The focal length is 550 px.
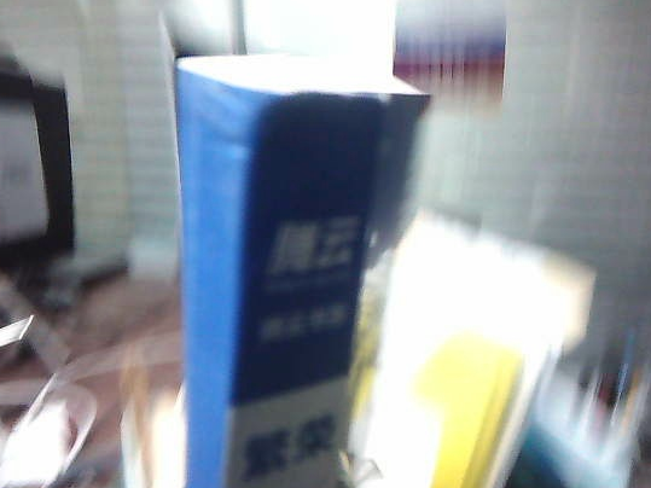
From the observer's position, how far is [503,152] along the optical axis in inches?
62.86

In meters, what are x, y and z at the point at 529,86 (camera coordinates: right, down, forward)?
(0.571, -0.441, 1.551)

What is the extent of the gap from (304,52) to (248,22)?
0.616 feet

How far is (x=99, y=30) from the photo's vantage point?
65.97 inches

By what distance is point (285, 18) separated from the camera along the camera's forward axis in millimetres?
1586

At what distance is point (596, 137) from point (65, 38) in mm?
1596

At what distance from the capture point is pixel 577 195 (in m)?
1.584

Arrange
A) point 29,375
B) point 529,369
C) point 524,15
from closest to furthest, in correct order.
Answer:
point 529,369
point 29,375
point 524,15

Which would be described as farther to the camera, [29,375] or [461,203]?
[461,203]

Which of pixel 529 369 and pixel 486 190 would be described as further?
pixel 486 190

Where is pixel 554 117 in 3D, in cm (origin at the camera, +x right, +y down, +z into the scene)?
(64.3, -35.4, 155.6)

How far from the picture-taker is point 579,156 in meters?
1.565

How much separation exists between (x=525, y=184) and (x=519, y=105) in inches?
8.78

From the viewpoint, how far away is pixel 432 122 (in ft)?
5.300

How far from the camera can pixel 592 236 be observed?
1592 mm

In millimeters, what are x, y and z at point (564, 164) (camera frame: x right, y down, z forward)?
(680, -225, 1576)

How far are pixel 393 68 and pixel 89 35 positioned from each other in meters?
0.928

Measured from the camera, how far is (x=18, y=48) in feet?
5.639

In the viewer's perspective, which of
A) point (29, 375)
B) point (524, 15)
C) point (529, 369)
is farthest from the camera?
point (524, 15)

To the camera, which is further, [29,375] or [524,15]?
[524,15]

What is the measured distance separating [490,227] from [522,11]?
0.598m

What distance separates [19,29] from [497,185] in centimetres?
153.8

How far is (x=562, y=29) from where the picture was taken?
150.2cm
